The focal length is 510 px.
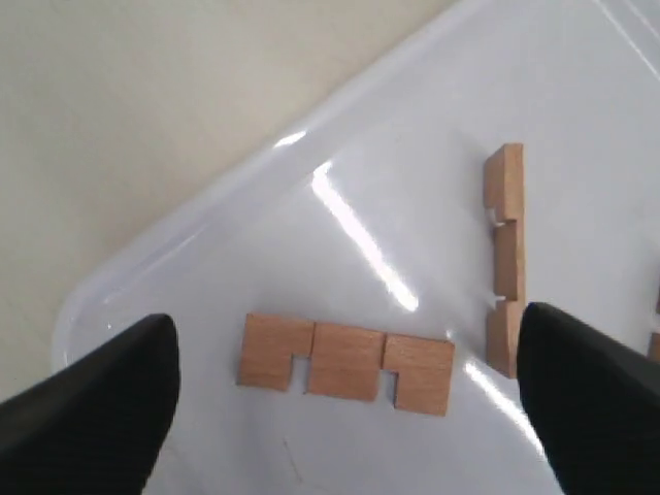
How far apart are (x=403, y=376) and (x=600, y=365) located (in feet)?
0.327

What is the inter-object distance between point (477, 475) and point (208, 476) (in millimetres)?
97

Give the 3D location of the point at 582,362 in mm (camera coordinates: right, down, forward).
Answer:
(48, 26, 96)

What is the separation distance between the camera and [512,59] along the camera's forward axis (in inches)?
7.91

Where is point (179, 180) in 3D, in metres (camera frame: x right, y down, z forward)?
(-0.056, -0.017, 0.193)

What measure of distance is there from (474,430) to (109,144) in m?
0.173

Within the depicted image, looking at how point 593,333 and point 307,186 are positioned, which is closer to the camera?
point 593,333

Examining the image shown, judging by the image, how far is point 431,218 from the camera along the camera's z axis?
19.5cm

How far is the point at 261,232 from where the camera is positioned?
0.631 ft

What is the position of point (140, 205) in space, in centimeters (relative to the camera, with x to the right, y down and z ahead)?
(-7.1, -0.8, 19.2)

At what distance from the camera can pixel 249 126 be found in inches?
7.73

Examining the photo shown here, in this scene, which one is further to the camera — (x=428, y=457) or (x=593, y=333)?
(x=428, y=457)

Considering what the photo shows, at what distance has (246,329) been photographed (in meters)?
0.182

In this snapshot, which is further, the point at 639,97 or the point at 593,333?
the point at 639,97

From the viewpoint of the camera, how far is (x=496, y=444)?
7.42 inches

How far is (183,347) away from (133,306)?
2.3 centimetres

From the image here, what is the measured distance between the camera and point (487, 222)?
195mm

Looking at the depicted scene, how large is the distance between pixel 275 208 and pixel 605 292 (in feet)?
0.423

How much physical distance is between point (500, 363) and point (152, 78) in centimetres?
16.6

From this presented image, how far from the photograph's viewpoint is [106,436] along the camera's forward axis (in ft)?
0.303

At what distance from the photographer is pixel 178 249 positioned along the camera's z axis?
19.0cm
